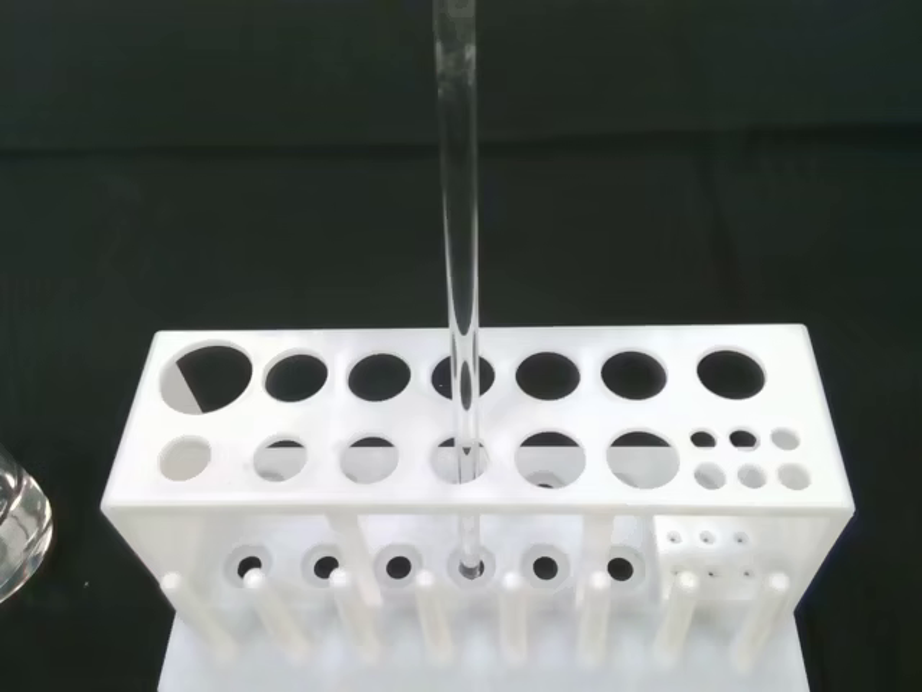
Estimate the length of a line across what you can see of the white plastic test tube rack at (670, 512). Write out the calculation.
Real size ≈ 22.4 cm
Opposite edges: (104, 508), (852, 508)
Apparent size = 852 - 104 = 748 px
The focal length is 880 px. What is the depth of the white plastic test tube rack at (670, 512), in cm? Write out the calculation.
Distance from the camera = focal length × real size / apparent size = 880 × 22.4 / 748 = 26.4 cm
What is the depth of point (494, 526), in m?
0.352
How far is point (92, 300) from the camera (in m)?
0.444
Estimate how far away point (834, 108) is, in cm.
50.9
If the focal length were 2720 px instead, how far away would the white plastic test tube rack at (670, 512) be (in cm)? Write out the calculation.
Distance from the camera = focal length × real size / apparent size = 2720 × 22.4 / 748 = 81.5 cm
